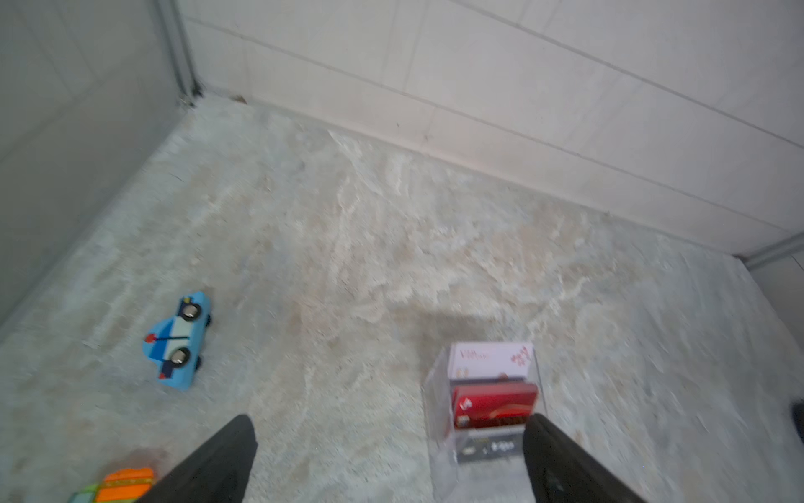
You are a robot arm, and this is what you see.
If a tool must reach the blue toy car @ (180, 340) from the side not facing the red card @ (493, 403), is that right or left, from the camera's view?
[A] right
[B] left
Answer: B
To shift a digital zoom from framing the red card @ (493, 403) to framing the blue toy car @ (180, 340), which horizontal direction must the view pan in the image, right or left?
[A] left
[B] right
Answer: A
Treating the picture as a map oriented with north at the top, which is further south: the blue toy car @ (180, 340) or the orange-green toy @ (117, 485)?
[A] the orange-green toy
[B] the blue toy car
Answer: A
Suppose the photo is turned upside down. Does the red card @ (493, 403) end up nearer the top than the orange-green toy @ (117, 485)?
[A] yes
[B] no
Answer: B
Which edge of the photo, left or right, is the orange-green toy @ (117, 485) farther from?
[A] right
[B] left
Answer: A
